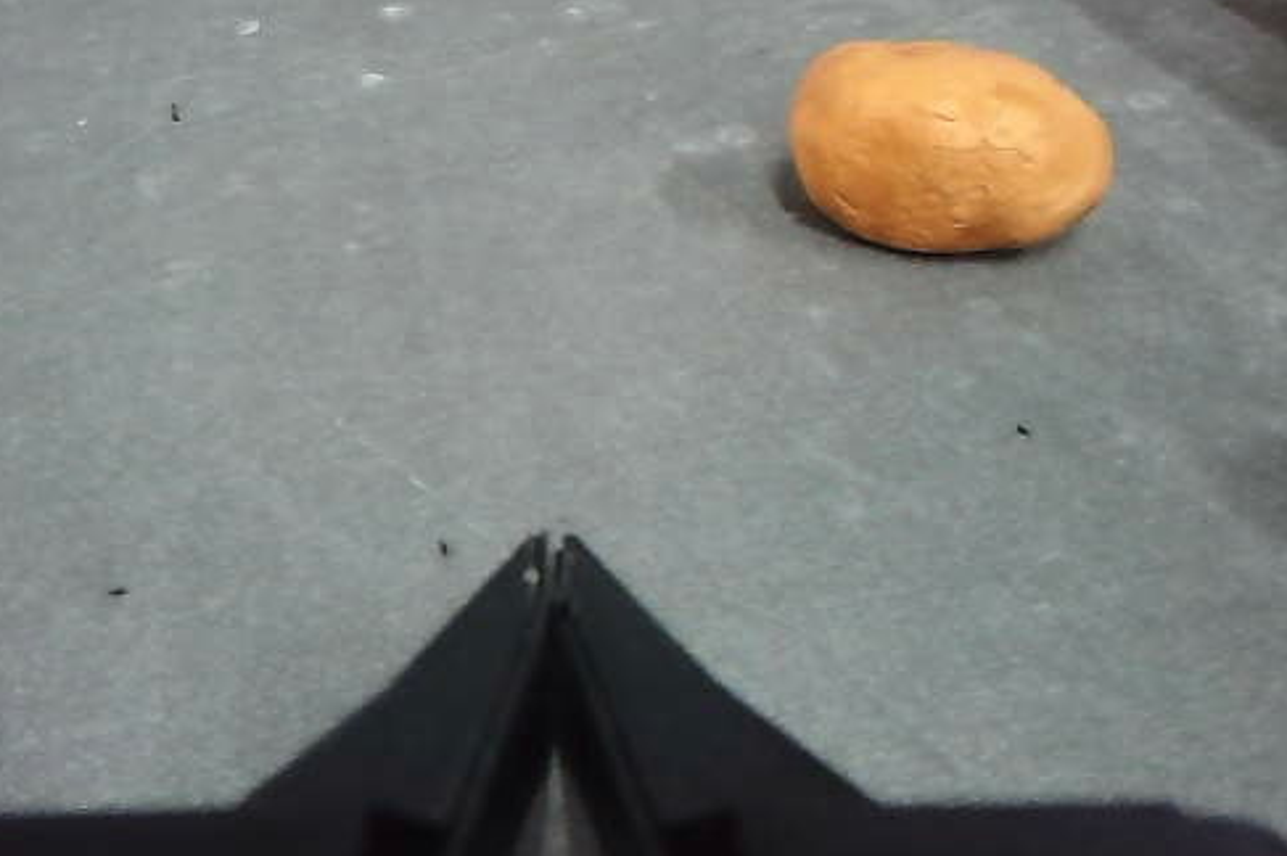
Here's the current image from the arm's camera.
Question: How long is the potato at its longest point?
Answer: 91 mm.

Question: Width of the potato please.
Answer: 63 mm.

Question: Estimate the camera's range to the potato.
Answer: 338 mm.

